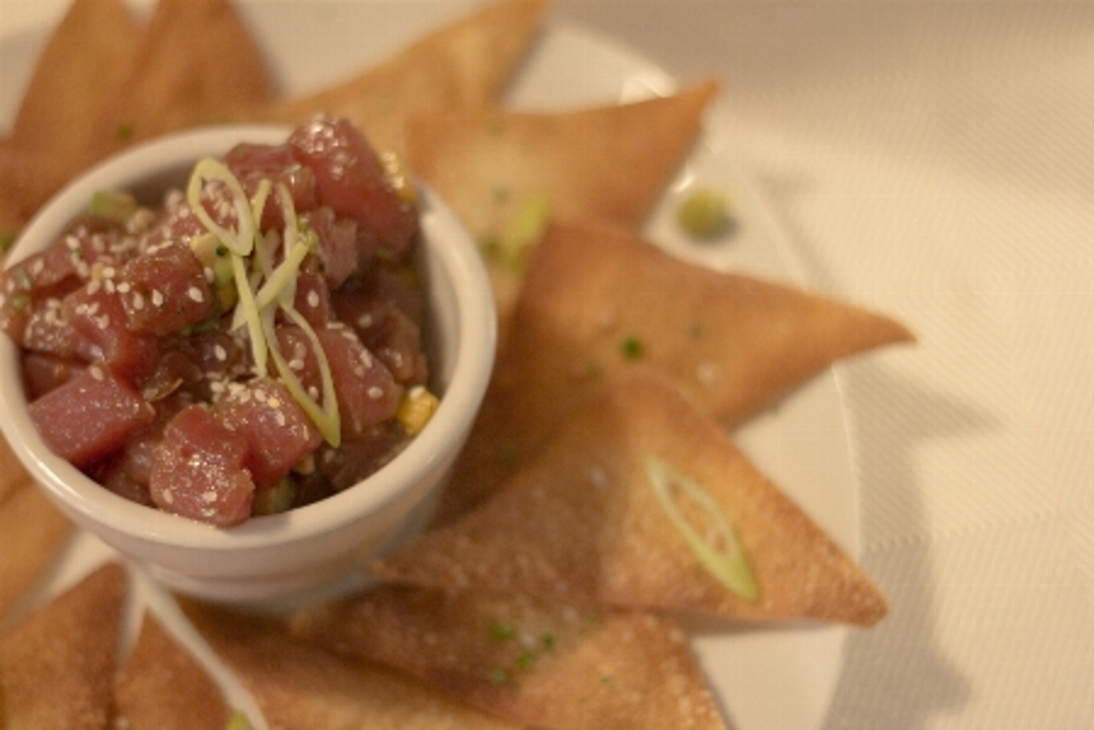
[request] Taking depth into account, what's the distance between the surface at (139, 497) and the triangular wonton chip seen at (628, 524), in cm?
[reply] 8.1 cm
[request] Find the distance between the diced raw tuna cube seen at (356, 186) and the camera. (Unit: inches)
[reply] 9.6 in
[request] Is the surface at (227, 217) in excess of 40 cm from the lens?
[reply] No
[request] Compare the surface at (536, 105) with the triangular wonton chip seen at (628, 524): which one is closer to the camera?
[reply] The triangular wonton chip seen at (628, 524)
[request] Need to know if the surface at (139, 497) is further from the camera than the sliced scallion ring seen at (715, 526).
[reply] No
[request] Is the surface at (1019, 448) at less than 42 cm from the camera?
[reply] Yes
